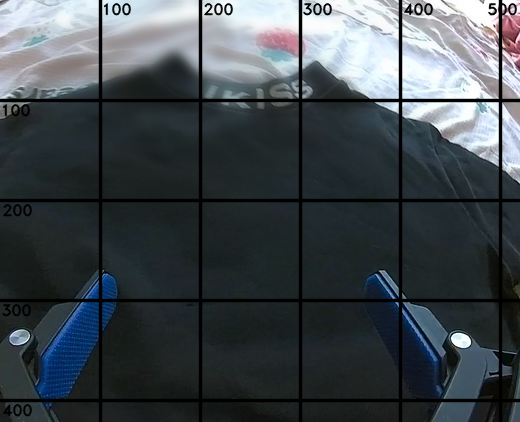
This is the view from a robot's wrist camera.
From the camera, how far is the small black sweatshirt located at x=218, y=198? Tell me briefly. The camera is 0.18 metres from the small black sweatshirt located at x=218, y=198.
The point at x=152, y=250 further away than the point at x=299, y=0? no
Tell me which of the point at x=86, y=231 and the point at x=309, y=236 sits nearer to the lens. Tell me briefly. The point at x=86, y=231, it seems.
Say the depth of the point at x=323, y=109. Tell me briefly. Close to 0.24 metres.
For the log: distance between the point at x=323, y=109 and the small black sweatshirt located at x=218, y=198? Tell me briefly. Approximately 0.12 metres.
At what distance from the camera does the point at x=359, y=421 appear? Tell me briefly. Estimated at 0.12 metres.
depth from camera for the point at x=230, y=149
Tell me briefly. Looks like 0.20 metres.
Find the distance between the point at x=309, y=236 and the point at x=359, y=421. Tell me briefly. 0.11 metres
